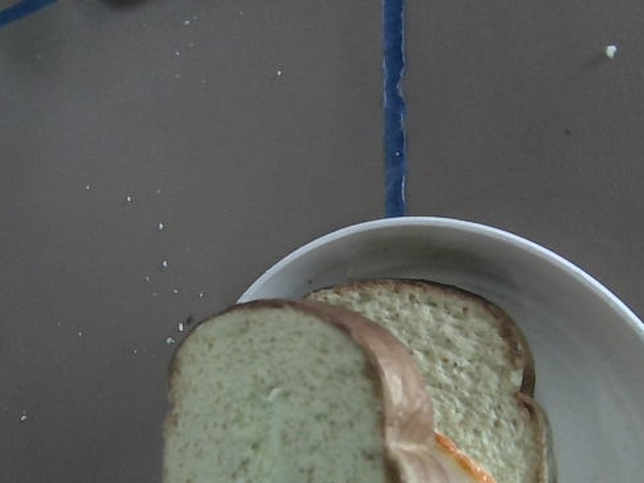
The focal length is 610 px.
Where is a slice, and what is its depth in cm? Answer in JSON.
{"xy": [305, 479], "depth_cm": 14.2}
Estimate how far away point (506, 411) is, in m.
0.196
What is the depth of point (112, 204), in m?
0.327
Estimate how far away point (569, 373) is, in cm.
20.7
